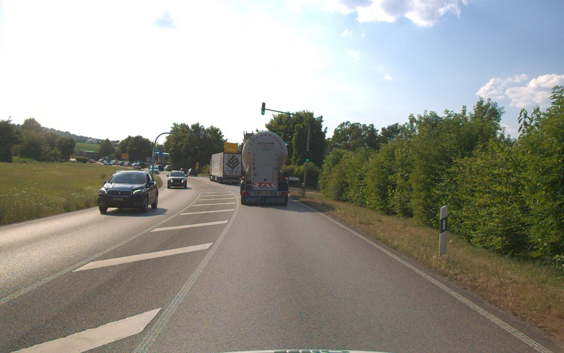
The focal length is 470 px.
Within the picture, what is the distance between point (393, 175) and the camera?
19.5 m

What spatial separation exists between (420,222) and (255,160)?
423 inches

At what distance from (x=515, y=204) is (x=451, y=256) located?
6.62ft

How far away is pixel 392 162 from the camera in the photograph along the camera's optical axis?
68.8 feet

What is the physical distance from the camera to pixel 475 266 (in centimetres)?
829

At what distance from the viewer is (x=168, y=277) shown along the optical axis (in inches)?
282

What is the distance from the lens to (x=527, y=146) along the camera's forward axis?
8465 millimetres

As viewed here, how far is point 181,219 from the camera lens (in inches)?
644

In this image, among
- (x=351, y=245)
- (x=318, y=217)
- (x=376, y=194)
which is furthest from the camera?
(x=376, y=194)

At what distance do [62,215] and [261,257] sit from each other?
10588mm

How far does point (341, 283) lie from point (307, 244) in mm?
3919

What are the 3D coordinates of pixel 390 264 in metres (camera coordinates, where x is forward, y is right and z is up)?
(8.48, 1.86, -1.55)

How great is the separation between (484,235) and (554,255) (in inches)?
121

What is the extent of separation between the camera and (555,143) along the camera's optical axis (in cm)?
790

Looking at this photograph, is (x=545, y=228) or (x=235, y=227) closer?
(x=545, y=228)

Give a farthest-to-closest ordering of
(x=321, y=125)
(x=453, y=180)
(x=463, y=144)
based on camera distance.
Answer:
(x=321, y=125) > (x=463, y=144) > (x=453, y=180)

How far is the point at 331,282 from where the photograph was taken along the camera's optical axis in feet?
22.9

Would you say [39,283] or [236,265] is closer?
[39,283]

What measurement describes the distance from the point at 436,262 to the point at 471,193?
15.8 feet

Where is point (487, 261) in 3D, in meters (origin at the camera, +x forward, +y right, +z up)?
(9.30, 3.94, -1.64)

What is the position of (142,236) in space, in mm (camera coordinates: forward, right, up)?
(11749, -3584, -1474)

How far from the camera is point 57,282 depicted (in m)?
6.63
